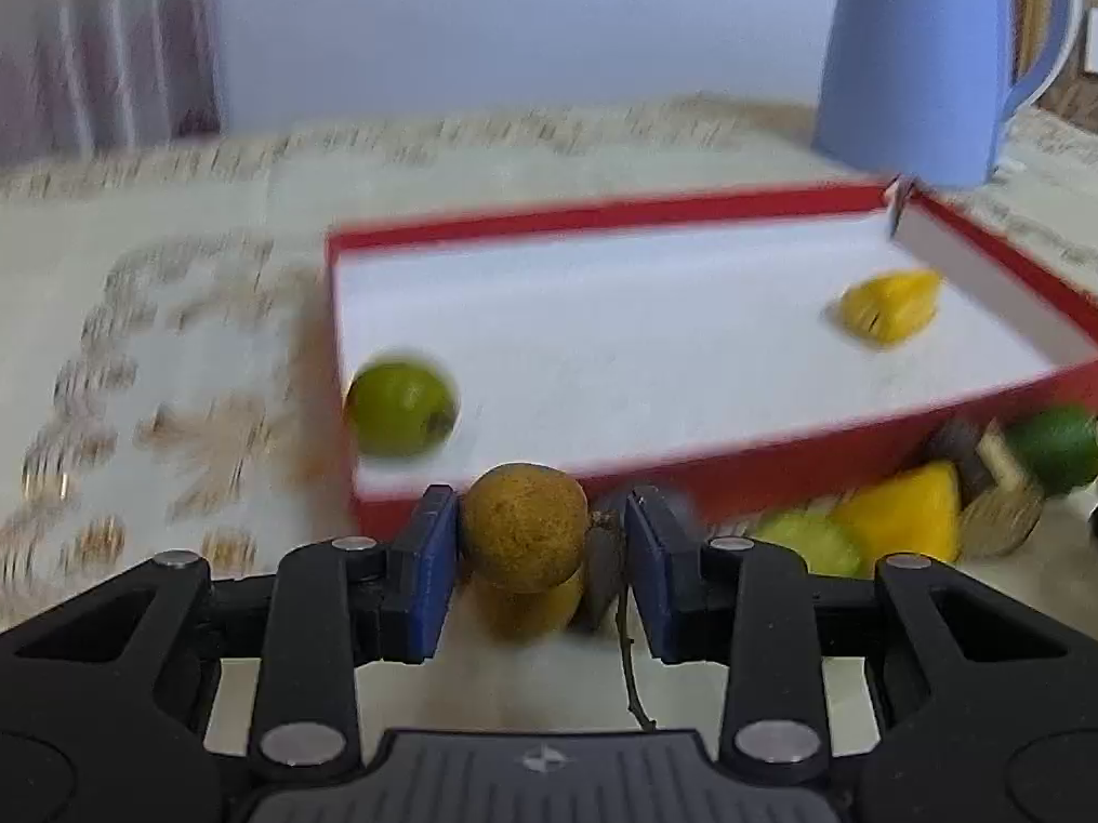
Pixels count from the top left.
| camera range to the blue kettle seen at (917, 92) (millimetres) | 537 |
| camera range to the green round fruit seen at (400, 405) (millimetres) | 250 |
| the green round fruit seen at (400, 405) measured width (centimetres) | 3.6 |
